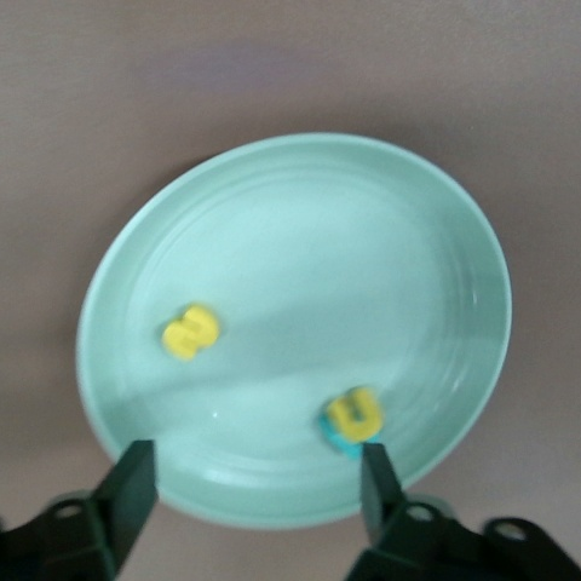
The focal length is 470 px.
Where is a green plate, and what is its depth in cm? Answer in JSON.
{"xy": [350, 269], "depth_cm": 22.2}
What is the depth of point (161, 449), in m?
0.23
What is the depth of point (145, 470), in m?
0.15
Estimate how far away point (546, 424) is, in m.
0.30
